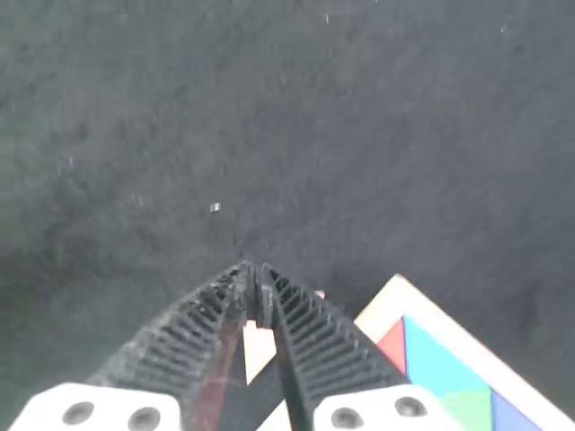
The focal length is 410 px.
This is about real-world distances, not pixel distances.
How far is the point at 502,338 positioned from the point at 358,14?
15.5 centimetres

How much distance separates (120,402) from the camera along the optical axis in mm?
73

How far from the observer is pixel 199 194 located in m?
0.173

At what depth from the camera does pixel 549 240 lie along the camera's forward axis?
0.182 metres

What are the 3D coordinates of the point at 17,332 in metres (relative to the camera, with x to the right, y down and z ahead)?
(-0.114, 0.053, 0.176)

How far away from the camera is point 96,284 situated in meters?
0.174

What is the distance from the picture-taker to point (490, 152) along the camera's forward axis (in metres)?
0.179

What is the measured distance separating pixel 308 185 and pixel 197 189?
0.048 meters

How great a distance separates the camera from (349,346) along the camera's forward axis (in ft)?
0.297

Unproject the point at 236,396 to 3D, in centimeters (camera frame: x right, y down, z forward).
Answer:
(-2.0, 8.3, 18.1)

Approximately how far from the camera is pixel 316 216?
177 mm

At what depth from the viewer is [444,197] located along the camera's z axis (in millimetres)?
179

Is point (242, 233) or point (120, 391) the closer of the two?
point (120, 391)

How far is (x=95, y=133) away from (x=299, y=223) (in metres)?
0.093

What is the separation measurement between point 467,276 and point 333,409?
13.1 cm

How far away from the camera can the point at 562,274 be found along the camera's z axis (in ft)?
0.602

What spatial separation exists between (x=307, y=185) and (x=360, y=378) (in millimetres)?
104

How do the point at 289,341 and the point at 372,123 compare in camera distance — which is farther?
the point at 372,123

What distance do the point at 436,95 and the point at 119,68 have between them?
0.134 metres

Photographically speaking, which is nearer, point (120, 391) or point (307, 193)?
point (120, 391)

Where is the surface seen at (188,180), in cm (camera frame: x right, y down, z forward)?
(-4.0, -1.2, 17.3)
